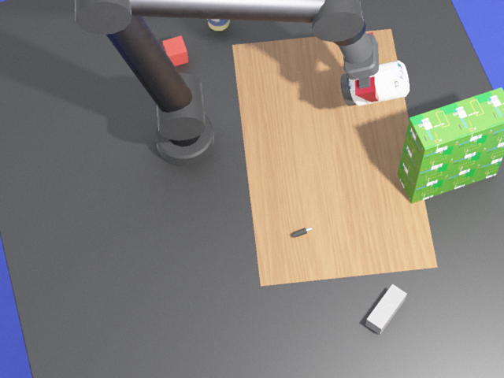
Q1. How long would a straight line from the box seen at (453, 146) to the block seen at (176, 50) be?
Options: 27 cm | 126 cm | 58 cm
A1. 58 cm

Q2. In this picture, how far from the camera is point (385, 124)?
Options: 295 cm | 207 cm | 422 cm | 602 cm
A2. 207 cm

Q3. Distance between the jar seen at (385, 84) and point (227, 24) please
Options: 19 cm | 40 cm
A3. 40 cm

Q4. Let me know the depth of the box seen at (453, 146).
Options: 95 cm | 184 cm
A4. 184 cm

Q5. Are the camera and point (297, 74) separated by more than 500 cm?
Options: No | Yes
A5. No

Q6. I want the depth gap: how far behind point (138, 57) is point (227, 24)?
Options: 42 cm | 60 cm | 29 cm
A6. 42 cm

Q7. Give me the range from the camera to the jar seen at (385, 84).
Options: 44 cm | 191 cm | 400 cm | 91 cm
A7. 191 cm

